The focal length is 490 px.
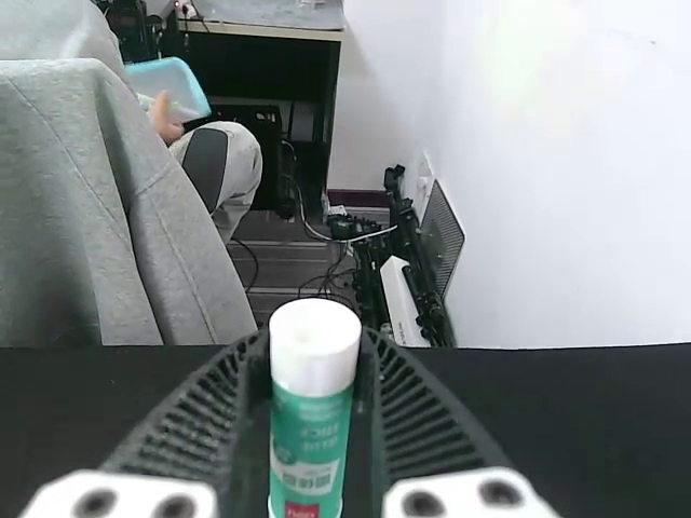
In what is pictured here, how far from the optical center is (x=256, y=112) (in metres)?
1.615

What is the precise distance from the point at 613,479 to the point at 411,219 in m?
1.109

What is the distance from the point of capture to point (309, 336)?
119mm

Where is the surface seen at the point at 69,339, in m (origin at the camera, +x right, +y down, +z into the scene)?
(-0.280, 0.089, 0.512)

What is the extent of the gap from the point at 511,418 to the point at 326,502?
0.340 m

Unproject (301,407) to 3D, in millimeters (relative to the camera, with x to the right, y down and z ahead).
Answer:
(-9, 38, 122)

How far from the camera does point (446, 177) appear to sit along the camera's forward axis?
4.205 feet

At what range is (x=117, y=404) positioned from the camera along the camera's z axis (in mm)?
424

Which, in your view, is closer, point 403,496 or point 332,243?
point 403,496

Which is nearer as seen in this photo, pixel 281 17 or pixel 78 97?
pixel 78 97

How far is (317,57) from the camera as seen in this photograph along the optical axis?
62.72 inches

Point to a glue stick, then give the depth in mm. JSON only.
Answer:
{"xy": [312, 432], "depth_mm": 126}

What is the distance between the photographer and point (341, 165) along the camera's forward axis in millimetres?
1712

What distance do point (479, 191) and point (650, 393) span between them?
0.680 m

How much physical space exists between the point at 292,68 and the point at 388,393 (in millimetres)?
1631

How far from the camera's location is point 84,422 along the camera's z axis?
0.410 metres

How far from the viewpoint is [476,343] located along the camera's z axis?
1.102m

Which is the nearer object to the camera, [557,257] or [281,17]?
[557,257]
